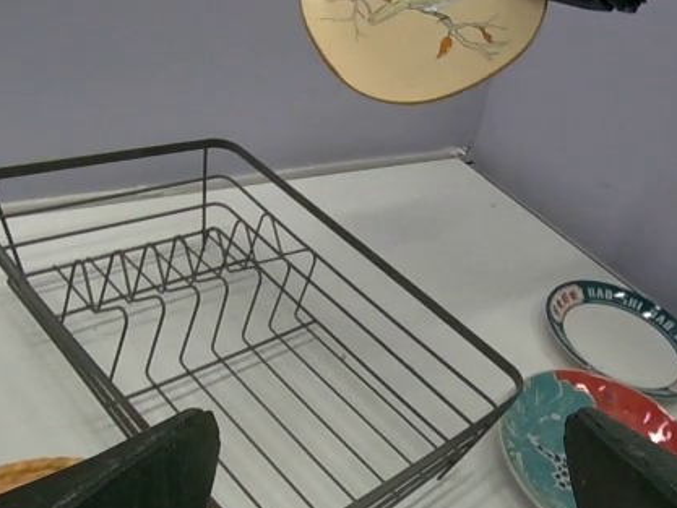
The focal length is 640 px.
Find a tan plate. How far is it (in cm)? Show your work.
Location: (413, 25)
Endpoints: (307, 25), (539, 25)
Span in pixels = 539 − 307 = 232 px
True span ≈ 18.6 cm
Depth = focal length × true span ÷ span in pixels = 640 × 18.6 ÷ 232 = 51.3 cm
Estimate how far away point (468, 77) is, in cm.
49.9
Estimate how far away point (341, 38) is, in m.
0.503
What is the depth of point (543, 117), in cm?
96.3
